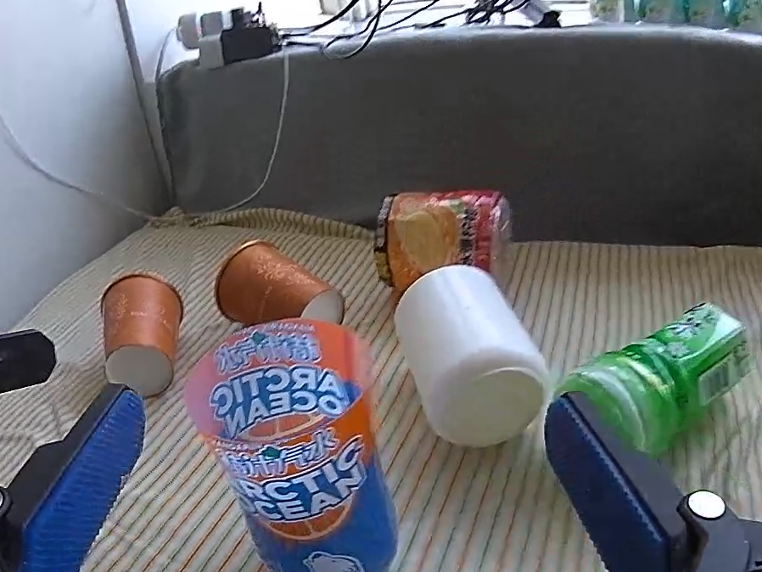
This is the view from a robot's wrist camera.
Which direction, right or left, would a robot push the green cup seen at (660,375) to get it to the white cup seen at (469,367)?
Left

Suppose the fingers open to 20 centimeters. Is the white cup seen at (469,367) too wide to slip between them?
No

